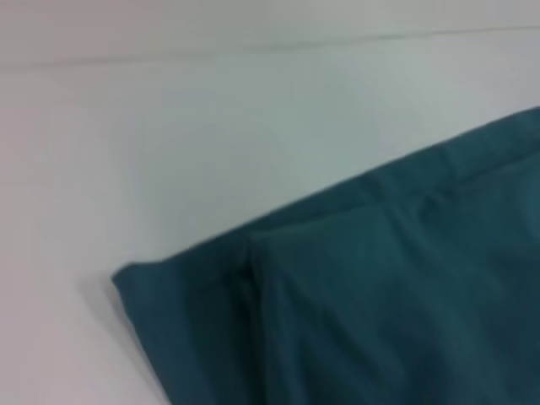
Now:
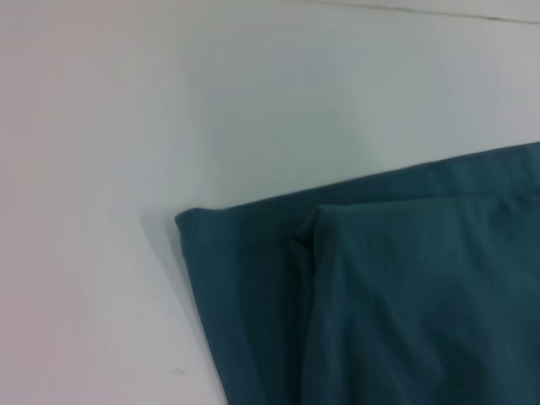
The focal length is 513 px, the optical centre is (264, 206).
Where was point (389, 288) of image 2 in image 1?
[336, 301]
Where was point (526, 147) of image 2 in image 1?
[442, 144]
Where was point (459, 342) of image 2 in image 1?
[413, 338]
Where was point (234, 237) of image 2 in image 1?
[174, 284]
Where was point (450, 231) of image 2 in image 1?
[385, 235]
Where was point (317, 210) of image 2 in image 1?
[252, 241]
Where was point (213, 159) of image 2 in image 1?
[143, 214]
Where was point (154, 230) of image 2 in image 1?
[93, 295]
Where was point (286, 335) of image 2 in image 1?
[242, 368]
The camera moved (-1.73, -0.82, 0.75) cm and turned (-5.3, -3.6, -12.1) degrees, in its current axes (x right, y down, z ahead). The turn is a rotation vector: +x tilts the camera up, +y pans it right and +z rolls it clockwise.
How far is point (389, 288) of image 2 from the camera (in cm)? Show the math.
In image 1: (336, 301)
Lens distortion: small
With the camera's turn undone = (336, 301) rotated by (5.3, 3.6, 12.1) degrees = (351, 270)
Shift in x = 351 - 389 = -38 px
Pixels from centre = 351 - 264 = 87 px
Depth = (focal length × move right - pixels from centre × move ahead) / shift = (513 × (-1.73) - 87 × 0.75) / (-38) = (-887.49 - 65.25) / (-38) = -952.74 / (-38) = 25.1 cm
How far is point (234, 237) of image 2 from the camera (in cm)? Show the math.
In image 1: (174, 284)
Lens distortion: small
With the camera's turn undone = (174, 284) rotated by (5.3, 3.6, 12.1) degrees = (198, 219)
Shift in x = 198 - 234 = -36 px
Pixels from centre = 198 - 264 = -66 px
Depth = (focal length × move right - pixels from centre × move ahead) / shift = (513 × (-1.73) - (-66) × 0.75) / (-36) = (-887.49 - (-49.5)) / (-36) = -837.99 / (-36) = 23.3 cm
